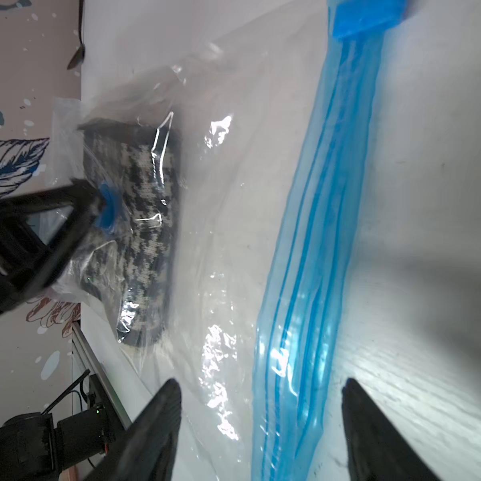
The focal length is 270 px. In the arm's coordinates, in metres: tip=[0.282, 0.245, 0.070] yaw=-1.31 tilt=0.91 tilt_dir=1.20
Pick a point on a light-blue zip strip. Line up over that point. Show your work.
Light-blue zip strip: pixel (278, 451)
Going straight down, the gripper lands at: (341, 348)
Gap right in the image ≈ -0.035 m
Gap up in the image ≈ -0.062 m
Image right, in the arm's axes = (cos(yaw), sin(yaw)) = (cos(-1.31), sin(-1.31)) = (0.258, -0.966)
Image up, in the arm's axes = (-sin(yaw), cos(yaw)) = (0.966, 0.258)
Move = gap right × image right + gap up × image up = -0.035 × (0.258, -0.966) + (-0.062) × (0.966, 0.258) = (-0.069, 0.018) m
Goal = tip + move = (0.282, 0.245) + (-0.069, 0.018) = (0.213, 0.263) m
Length of the move = √((-0.069)² + 0.018²) = 0.071 m
Already lined up (within 0.02 m)? 0.071 ≥ 0.02, so no
